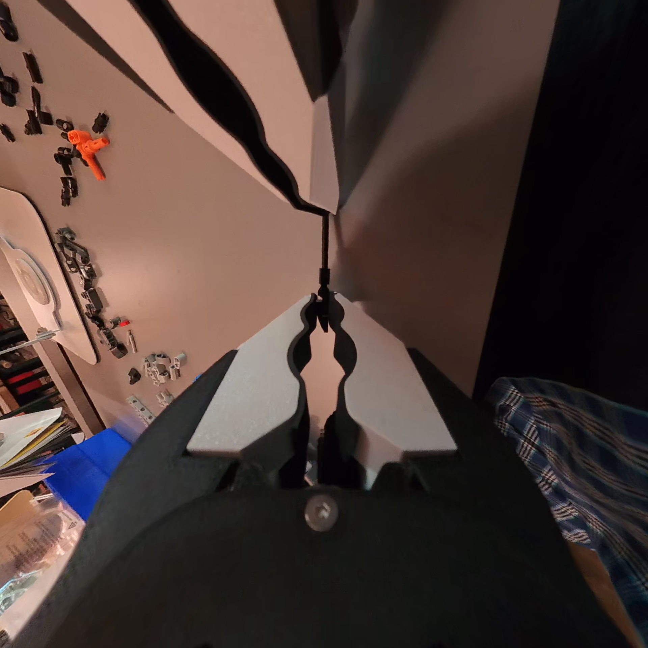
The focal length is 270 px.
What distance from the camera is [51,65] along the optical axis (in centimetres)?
18.8

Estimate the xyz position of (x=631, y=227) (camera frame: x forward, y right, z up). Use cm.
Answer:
(8.4, 9.5, 3.0)

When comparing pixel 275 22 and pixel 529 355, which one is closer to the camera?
pixel 275 22

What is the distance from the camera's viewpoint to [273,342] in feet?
0.32

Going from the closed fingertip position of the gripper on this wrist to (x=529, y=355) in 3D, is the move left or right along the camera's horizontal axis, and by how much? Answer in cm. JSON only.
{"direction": "right", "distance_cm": 8.8}

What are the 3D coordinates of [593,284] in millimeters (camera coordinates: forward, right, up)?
(95, 94, 14)

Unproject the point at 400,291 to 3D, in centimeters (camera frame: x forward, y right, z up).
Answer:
(13.3, 3.7, 1.6)

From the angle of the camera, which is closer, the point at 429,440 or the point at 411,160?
the point at 429,440

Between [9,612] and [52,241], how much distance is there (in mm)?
404

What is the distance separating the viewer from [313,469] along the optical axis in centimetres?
20.2

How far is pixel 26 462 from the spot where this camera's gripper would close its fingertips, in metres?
0.44

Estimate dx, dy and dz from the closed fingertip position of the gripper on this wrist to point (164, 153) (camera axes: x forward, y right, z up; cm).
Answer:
(1.9, -10.0, 9.1)

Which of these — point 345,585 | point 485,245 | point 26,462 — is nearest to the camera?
point 345,585

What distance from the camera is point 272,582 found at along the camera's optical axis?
0.04 m

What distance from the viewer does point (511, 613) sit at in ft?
0.13

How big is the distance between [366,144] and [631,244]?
9.8 centimetres

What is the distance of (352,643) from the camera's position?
0.04 meters

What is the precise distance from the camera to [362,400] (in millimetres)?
76

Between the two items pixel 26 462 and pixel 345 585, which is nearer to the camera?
pixel 345 585

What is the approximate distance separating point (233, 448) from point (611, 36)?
0.15 meters

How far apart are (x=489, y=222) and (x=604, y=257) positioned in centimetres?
3.7

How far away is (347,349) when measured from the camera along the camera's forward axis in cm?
9.9

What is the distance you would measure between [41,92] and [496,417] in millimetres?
377

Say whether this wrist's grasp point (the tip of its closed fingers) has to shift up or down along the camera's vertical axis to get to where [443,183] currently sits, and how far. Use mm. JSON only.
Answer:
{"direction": "up", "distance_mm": 40}

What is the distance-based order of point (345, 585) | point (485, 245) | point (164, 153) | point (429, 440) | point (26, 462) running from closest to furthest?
point (345, 585)
point (429, 440)
point (485, 245)
point (164, 153)
point (26, 462)

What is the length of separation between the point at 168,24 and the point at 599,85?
4.67 inches

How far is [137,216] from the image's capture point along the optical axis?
8.22 inches
